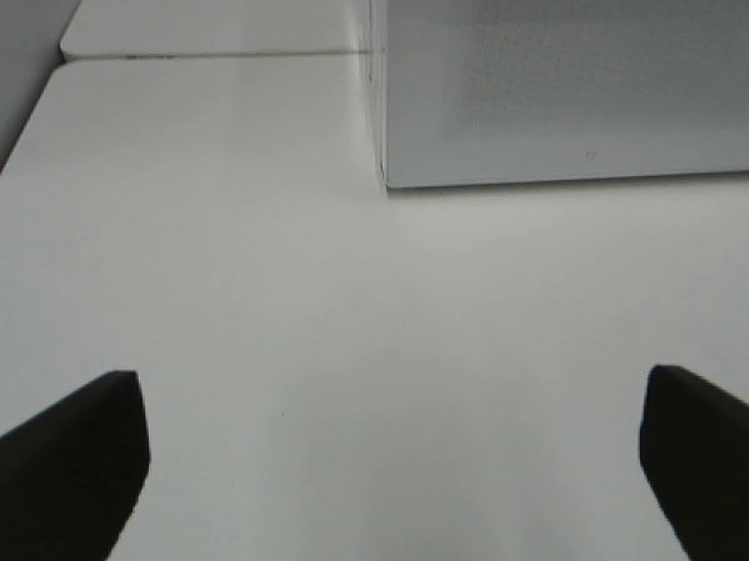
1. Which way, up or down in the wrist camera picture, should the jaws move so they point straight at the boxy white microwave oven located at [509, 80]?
up
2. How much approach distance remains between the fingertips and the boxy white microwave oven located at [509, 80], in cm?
36 cm
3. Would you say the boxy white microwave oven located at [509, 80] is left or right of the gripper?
right
